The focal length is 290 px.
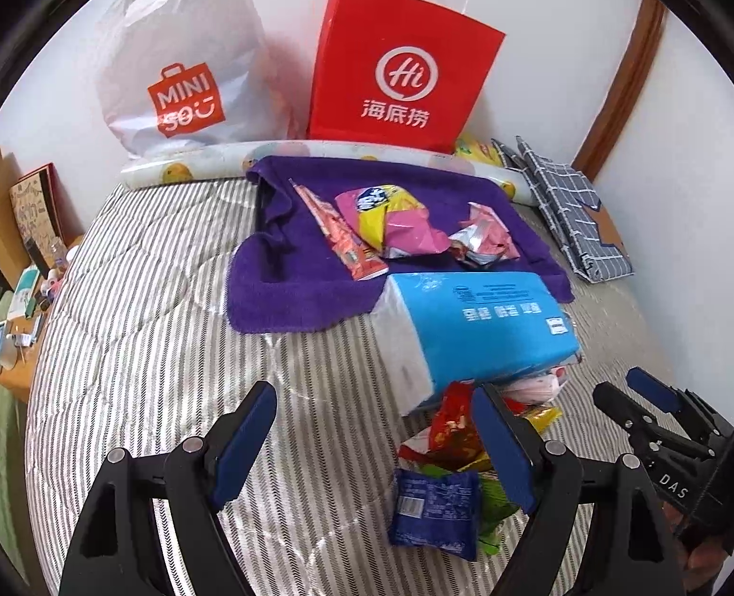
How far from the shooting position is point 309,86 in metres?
0.385

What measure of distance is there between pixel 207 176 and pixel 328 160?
15.5 centimetres

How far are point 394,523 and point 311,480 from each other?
59 millimetres

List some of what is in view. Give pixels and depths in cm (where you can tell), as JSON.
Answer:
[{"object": "red packet", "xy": [452, 422], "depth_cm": 15.5}, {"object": "white plastic bag", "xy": [177, 80]}, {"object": "crinkled pink packet", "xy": [482, 236], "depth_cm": 25.7}, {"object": "red paper bag", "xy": [401, 76], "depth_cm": 30.9}, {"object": "long red stick pack", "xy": [340, 236], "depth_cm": 26.6}, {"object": "purple towel", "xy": [291, 280]}]

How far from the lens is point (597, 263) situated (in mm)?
364

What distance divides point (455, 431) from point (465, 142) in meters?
0.494

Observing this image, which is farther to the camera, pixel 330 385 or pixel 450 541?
pixel 330 385

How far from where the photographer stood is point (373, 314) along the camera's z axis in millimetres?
233

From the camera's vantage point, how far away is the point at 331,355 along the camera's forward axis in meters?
0.213

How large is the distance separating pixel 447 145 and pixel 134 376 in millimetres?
489

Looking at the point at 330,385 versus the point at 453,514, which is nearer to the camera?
the point at 453,514

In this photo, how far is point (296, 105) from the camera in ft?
1.328

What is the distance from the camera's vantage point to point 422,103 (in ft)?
1.135

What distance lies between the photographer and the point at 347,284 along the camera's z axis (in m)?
0.208

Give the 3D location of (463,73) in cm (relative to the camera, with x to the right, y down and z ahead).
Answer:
(13.1, -31.7, 30.5)

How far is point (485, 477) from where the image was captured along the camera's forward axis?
0.420 feet

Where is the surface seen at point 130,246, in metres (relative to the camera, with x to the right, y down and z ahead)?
(-0.250, -0.057, 0.232)

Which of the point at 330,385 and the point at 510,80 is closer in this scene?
the point at 330,385
